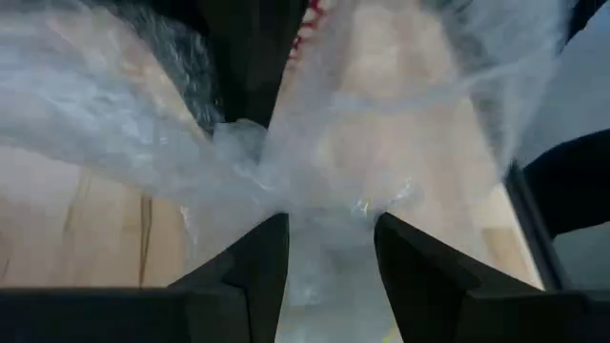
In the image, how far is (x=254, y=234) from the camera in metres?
0.084

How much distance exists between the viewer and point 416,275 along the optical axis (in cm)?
7.5

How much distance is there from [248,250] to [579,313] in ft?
0.199

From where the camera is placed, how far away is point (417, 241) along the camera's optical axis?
0.080 metres

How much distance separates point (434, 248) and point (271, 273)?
4.1 centimetres

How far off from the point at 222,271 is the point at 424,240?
51 millimetres

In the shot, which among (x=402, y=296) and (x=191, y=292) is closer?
(x=191, y=292)

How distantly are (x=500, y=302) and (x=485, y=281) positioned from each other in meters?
0.013

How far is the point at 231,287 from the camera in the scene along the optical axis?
0.190 feet

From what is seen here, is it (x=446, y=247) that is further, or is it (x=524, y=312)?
(x=446, y=247)

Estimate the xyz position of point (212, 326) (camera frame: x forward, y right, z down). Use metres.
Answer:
(0.041, -0.013, 0.020)

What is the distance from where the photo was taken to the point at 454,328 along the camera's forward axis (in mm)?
60

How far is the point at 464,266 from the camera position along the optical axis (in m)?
0.066

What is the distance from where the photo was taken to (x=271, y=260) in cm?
7.6

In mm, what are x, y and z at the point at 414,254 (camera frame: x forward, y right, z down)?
(76, 26, 19)

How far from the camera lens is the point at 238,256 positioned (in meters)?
0.071
